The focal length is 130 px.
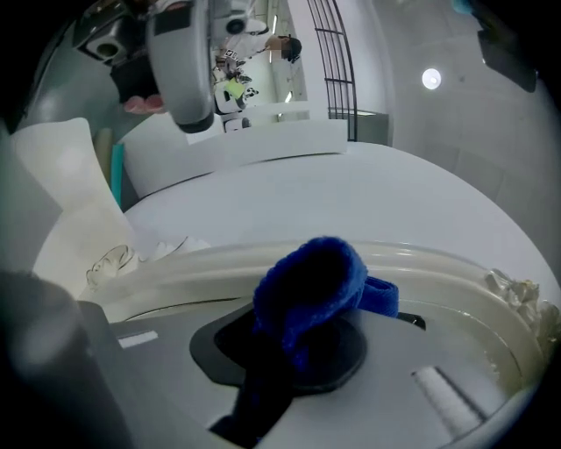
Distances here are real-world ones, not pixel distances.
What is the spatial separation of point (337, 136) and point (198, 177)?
111.0 centimetres

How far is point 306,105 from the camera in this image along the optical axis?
241.8 cm

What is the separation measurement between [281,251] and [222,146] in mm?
1014

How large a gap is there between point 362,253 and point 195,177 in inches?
46.29

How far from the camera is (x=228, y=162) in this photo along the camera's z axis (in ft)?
2.920

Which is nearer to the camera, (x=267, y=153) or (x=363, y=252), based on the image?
(x=363, y=252)

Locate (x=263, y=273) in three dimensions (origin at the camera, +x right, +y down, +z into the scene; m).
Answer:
(-0.014, 0.038, 0.106)

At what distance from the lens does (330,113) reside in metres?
2.637

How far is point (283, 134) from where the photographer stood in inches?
32.39

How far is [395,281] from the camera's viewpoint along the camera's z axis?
8.5 centimetres

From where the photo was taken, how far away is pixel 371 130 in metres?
2.819

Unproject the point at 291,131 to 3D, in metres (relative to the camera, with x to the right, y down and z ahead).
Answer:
(0.081, -0.674, 0.811)

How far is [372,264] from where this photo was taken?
9.3 cm

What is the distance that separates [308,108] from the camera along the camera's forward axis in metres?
2.447

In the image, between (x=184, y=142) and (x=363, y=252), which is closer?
(x=363, y=252)

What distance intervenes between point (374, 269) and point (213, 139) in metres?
1.106
